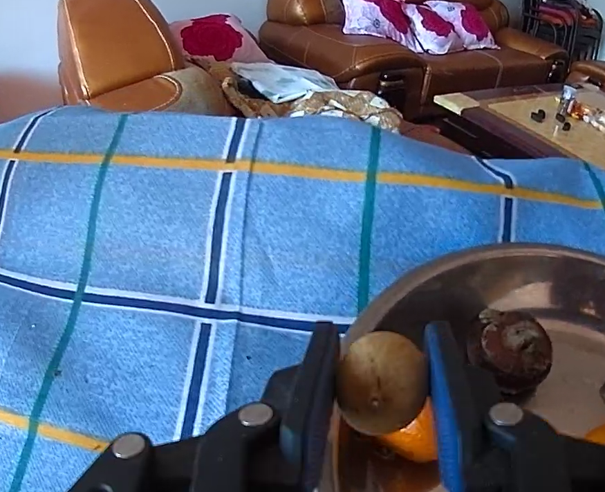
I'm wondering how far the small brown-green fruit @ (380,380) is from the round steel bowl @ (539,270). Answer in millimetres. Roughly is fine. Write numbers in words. one hundred fifty-four millimetres
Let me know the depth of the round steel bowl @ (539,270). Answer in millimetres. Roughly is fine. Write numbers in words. two hundred three millimetres
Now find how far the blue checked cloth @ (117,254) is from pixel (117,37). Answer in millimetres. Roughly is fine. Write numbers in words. nine hundred ninety-eight millimetres
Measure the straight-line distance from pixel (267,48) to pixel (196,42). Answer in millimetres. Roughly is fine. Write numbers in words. six hundred ninety-seven millimetres
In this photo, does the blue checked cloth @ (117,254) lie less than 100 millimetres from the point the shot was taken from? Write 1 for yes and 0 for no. 0
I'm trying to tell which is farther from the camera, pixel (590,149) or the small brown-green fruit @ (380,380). pixel (590,149)
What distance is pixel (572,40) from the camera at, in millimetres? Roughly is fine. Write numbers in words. two thousand seven hundred nineteen millimetres
